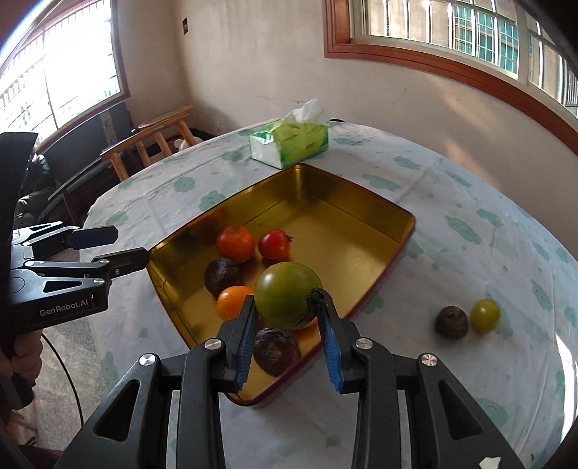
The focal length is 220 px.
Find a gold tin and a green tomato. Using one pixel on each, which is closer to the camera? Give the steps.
Gold tin: at (361, 249), depth ≈ 24.4 cm
Green tomato: at (287, 294), depth ≈ 10.3 cm
Comparison: 10.3 < 24.4
Answer: green tomato
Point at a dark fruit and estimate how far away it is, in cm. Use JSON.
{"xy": [452, 321], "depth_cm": 15.4}
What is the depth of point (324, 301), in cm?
10.1
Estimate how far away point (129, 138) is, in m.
0.633
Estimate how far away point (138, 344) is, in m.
0.174
